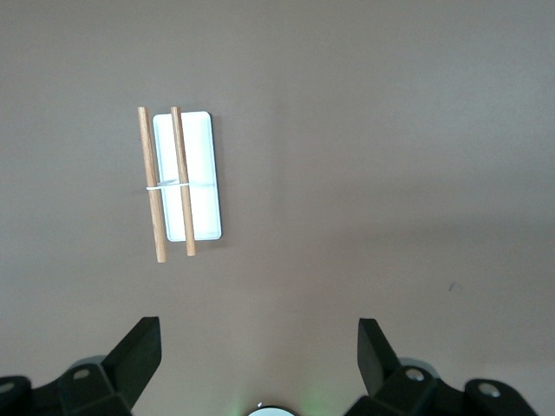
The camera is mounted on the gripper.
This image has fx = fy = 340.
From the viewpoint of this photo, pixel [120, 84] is 62 cm away.
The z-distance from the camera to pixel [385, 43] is 59 cm.
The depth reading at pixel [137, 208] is 66 cm.
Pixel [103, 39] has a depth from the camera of 61 cm.
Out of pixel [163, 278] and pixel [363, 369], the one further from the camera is pixel [163, 278].
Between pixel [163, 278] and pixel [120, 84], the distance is 38 cm.
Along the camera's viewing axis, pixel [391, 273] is 66 cm out.
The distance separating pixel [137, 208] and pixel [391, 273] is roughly 52 cm.
